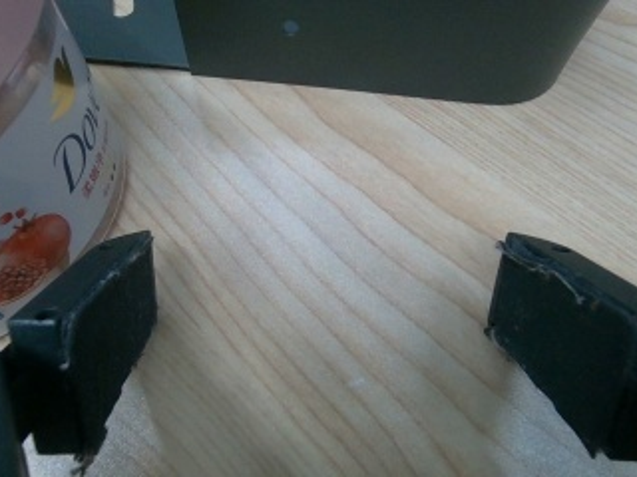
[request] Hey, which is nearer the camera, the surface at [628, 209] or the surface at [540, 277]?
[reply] the surface at [540, 277]
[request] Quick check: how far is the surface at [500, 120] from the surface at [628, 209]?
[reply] 42 millimeters
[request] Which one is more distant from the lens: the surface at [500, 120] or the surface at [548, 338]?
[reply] the surface at [500, 120]
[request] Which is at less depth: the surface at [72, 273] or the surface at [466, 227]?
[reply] the surface at [72, 273]
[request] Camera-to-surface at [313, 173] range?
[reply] 122 millimeters
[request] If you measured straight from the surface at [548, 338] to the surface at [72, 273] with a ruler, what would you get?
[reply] 81 millimeters
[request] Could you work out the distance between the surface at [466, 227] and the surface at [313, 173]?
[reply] 43 millimeters
